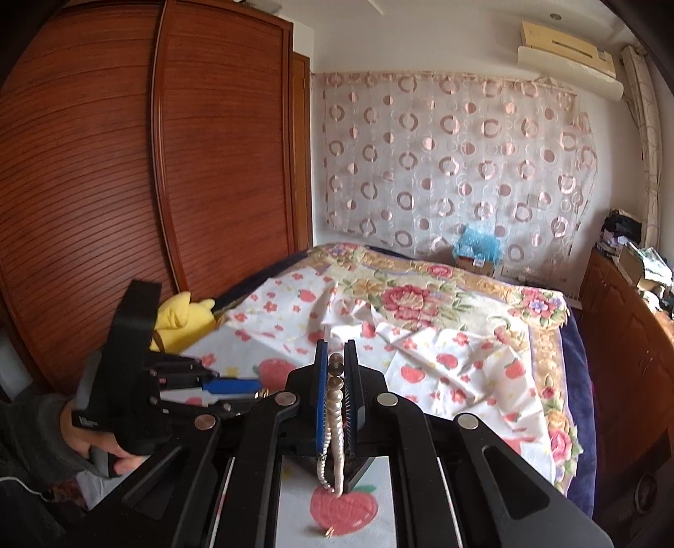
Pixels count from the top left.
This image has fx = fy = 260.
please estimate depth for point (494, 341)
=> around 78.5 cm
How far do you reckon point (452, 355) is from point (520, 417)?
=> around 35.3 cm
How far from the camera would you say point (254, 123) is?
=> around 97.4 cm
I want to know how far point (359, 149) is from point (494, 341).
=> around 178.2 cm
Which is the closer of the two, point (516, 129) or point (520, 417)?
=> point (520, 417)
